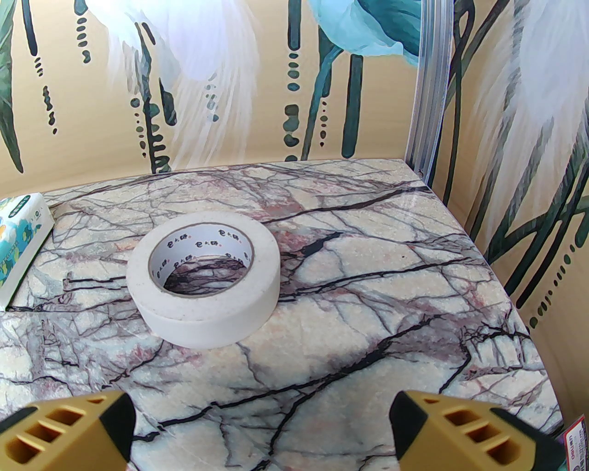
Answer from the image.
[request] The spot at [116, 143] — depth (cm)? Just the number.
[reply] 39.9
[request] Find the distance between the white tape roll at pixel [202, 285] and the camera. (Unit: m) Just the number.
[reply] 0.251
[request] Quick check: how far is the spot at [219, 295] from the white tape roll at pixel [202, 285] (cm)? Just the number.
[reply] 6.0
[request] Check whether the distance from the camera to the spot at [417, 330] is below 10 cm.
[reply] No.
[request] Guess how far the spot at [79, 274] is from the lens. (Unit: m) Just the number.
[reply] 0.260
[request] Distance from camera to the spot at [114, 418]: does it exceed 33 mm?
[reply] Yes.
